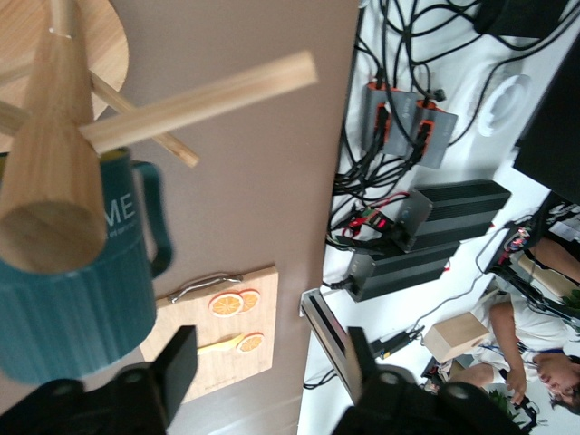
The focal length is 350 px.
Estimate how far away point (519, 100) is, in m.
0.592
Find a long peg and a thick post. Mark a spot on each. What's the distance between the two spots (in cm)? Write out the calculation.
Long peg: pixel (199, 101), depth ≈ 11.2 cm
Thick post: pixel (50, 180), depth ≈ 8.7 cm
Gap across the image ≈ 4.2 cm
Depth gap = 11.2 - 8.7 = 2.5 cm
Total distance = √(gap across the image² + depth gap²) = √(4.2² + 2.5²) = 4.9 cm
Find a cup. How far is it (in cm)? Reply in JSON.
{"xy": [73, 299], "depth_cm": 14.6}
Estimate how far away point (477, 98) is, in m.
0.571
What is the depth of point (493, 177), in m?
0.754
